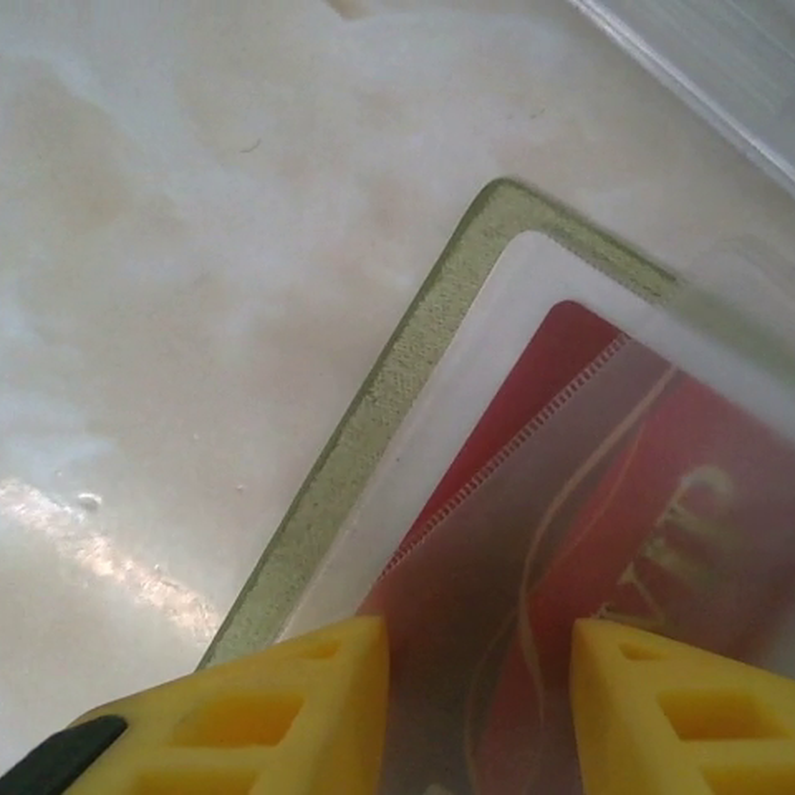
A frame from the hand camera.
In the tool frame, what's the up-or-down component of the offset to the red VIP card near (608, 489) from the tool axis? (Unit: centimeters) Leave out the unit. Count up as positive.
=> 1.9
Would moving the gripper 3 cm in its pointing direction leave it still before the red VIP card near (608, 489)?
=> No
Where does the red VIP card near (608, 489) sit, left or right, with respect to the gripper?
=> right
